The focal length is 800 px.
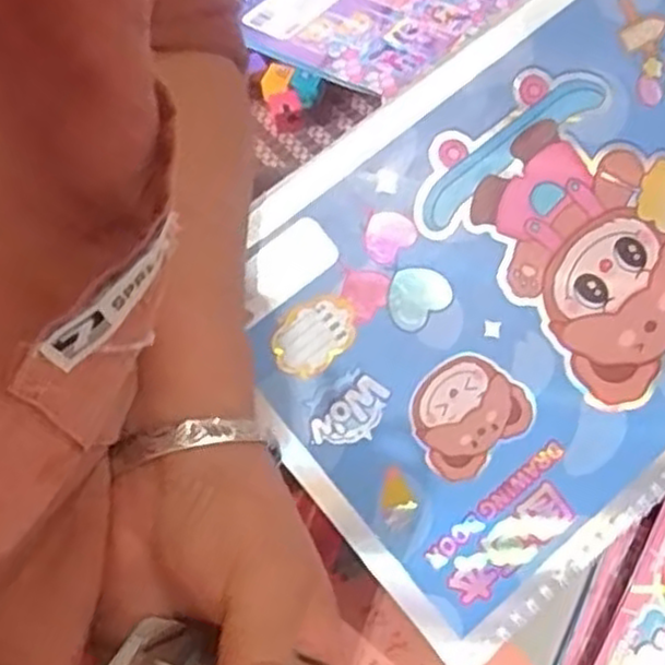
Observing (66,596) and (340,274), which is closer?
(66,596)

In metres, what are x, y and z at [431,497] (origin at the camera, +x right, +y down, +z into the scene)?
(0.043, 0.070, 0.342)

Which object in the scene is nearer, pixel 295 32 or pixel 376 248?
pixel 376 248

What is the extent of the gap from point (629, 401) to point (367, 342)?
120 millimetres

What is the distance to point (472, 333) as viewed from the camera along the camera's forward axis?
35.2 cm

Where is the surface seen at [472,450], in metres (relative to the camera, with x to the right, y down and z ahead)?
(0.061, 0.051, 0.345)

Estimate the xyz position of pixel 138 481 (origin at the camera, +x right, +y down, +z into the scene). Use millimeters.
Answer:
(-58, 45, 245)

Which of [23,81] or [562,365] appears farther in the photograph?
[562,365]

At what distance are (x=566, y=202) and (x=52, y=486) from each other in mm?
263

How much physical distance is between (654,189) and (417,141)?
113 mm

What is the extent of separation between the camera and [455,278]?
1.153 feet

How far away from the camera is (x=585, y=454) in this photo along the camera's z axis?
34.6 centimetres

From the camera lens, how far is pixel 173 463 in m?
0.242

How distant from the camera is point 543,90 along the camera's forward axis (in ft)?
1.203

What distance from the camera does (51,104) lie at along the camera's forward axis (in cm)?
15.7

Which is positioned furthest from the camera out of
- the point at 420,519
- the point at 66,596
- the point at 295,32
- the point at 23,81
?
the point at 295,32

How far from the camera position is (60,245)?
0.570ft

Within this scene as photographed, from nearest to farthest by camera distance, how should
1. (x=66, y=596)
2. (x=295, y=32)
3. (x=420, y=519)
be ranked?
(x=66, y=596)
(x=420, y=519)
(x=295, y=32)

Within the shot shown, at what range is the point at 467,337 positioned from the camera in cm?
35.1

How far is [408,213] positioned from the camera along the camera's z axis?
35.3 cm

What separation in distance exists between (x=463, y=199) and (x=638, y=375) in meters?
0.111

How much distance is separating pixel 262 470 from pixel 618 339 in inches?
7.51
